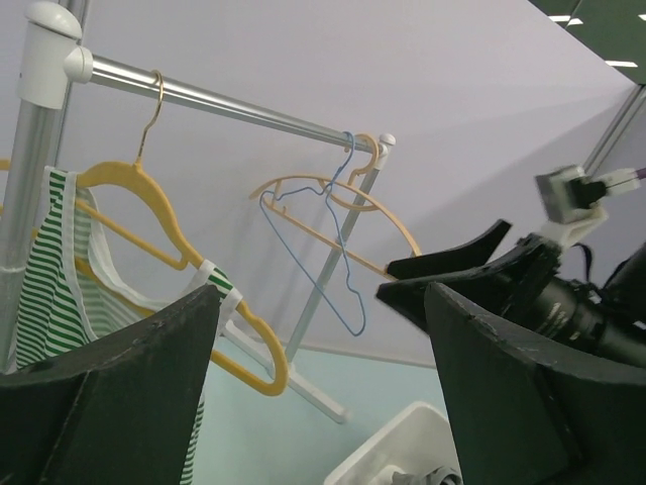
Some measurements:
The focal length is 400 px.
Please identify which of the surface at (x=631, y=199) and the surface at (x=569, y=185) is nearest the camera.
the surface at (x=569, y=185)

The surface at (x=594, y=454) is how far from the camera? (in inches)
around 2.4 in

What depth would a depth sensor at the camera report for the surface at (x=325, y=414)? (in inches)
around 33.6 in

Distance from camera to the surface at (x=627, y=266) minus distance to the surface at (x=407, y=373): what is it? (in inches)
around -33.5 in

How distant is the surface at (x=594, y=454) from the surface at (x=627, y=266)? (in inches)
around 11.4 in

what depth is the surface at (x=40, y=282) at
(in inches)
around 15.8 in

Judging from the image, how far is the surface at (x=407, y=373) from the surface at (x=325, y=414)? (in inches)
around 14.5 in

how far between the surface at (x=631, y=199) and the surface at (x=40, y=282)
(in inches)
around 47.8 in

